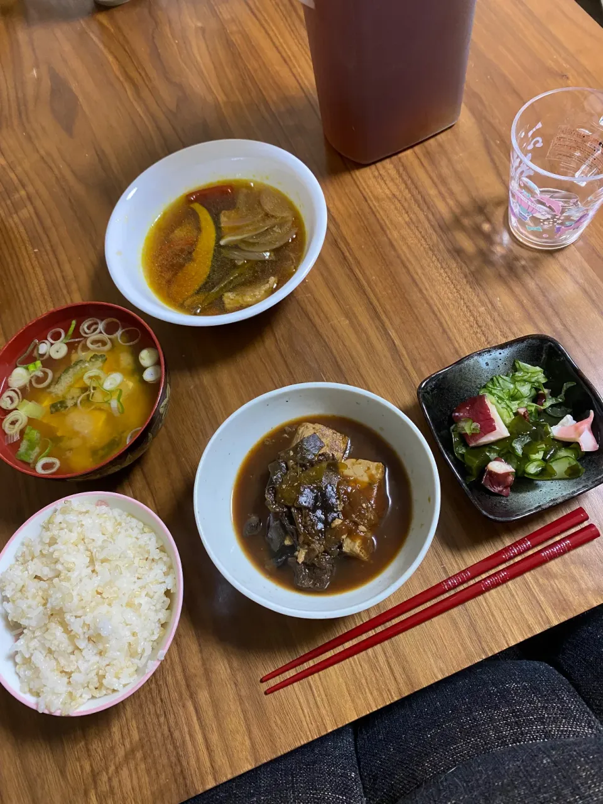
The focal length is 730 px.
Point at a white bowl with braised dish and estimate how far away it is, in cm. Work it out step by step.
Position in the image: (316, 499)
Opposite edges: (196, 508), (437, 488)
Apparent size = sqrt((437 - 196)^2 + (508 - 488)^2) = 242 px
Real size ≈ 14.5 cm
Depth = focal length * real size / apparent size = 730 * 14.5 / 242 = 43.7 cm
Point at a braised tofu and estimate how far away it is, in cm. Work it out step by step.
Position in the image: (326, 438)
Opposite edges: (298, 427), (349, 450)
Apparent size = sqrt((349 - 298)^2 + (450 - 427)^2) = 56 px
Real size ≈ 3.5 cm
Depth = focal length * real size / apparent size = 730 * 3.5 / 56 = 45.6 cm
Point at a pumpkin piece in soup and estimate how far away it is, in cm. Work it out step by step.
Position in the image: (198, 260)
Opposite edges: (181, 303), (210, 215)
Apparent size = sqrt((210 - 181)^2 + (303 - 215)^2) = 93 px
Real size ≈ 6.6 cm
Depth = focal length * real size / apparent size = 730 * 6.6 / 93 = 51.8 cm
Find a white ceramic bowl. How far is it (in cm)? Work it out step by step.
Position in the image: (252, 433)
Opposite edges: (196, 508), (437, 474)
Apparent size = sqrt((437 - 196)^2 + (508 - 474)^2) = 243 px
Real size ≈ 14.5 cm
Depth = focal length * real size / apparent size = 730 * 14.5 / 243 = 43.6 cm
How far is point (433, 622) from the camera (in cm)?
42.1
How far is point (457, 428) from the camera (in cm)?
44.9
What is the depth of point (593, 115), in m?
0.498
